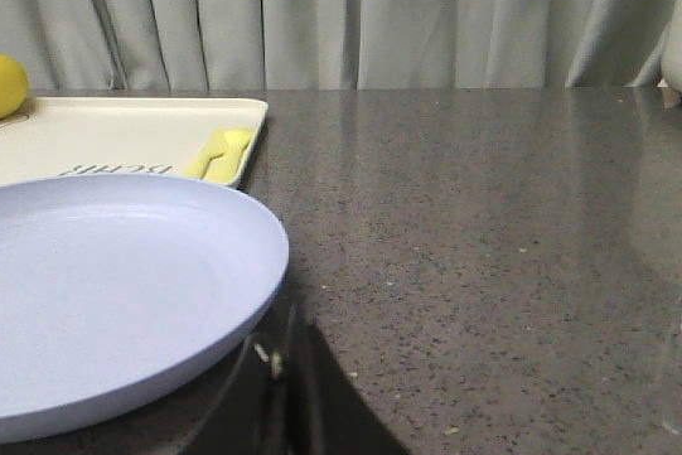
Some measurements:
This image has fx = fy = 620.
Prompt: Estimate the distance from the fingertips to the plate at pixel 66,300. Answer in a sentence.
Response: The distance separating the plate at pixel 66,300 from the fingertips is 229 mm.

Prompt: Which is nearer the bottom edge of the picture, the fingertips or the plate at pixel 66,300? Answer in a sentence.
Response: The fingertips are nearer the bottom of the picture than the plate at pixel 66,300.

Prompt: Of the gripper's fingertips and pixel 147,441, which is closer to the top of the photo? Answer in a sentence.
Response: The gripper's fingertips are closer to the top edge than pixel 147,441.

